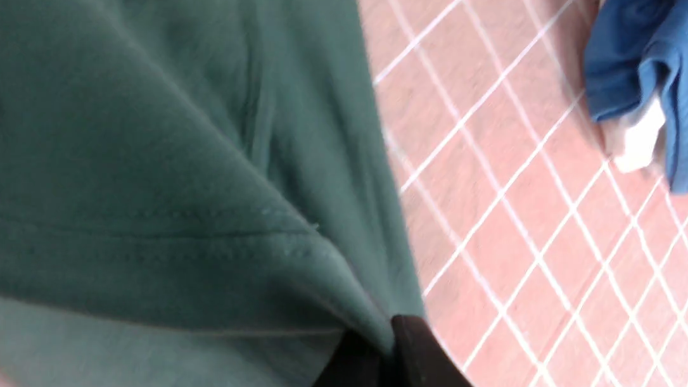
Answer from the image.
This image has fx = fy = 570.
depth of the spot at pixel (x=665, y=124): 32.5 centimeters
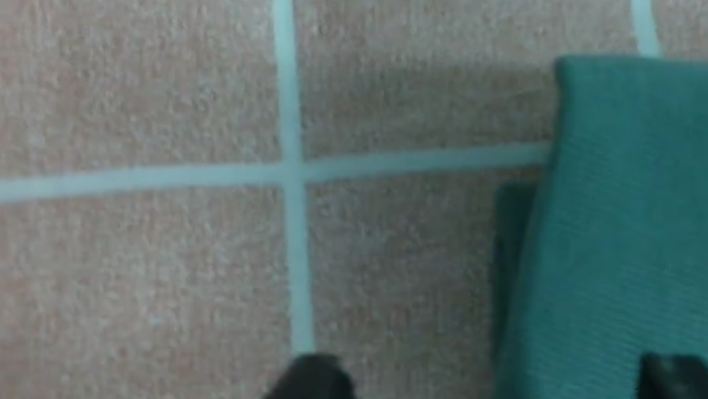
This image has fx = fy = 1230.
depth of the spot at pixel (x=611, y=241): 14.7 centimeters
